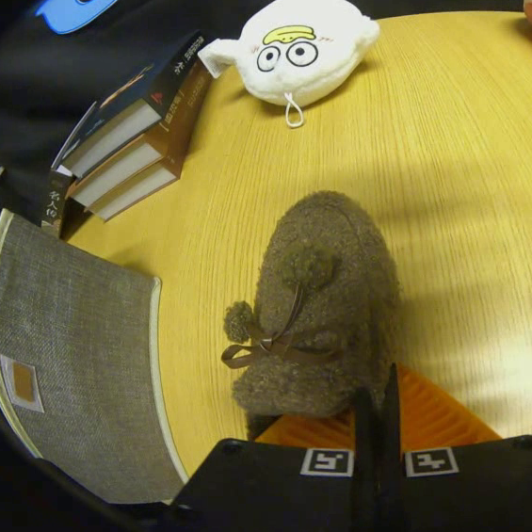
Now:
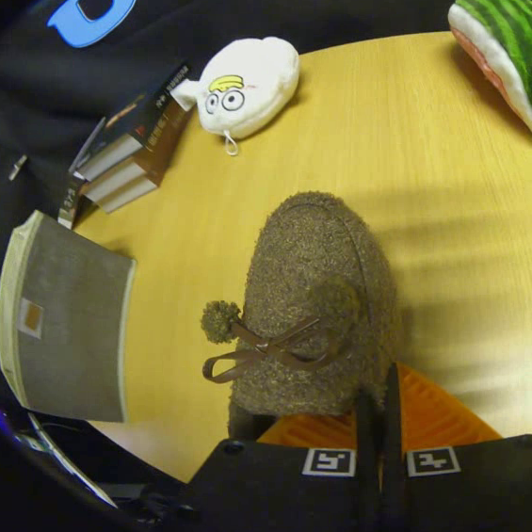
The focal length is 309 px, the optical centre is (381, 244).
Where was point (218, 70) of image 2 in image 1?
[272, 22]
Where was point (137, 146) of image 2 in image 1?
[151, 119]
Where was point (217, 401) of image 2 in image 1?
hidden
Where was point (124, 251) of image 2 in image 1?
[140, 266]
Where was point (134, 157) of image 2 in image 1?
[145, 136]
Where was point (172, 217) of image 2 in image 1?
[210, 215]
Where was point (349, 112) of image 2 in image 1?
[446, 79]
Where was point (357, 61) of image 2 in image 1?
[420, 32]
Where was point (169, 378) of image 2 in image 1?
hidden
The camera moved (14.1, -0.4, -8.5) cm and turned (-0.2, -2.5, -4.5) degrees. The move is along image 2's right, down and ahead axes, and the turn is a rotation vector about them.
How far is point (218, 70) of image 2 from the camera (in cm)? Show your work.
Match in image 1: (272, 22)
Lens distortion: too large to triangulate
Depth by eye ≈ 32.3 cm
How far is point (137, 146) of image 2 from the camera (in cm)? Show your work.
Match in image 1: (151, 119)
Lens distortion: too large to triangulate
Depth by eye ≈ 31.5 cm
